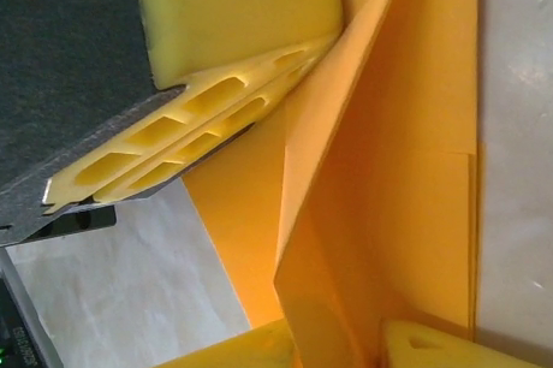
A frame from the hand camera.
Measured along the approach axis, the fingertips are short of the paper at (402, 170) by 1.3 centimeters.
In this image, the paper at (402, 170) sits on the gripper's right.
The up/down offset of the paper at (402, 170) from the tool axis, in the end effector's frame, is 3.1 centimeters up.
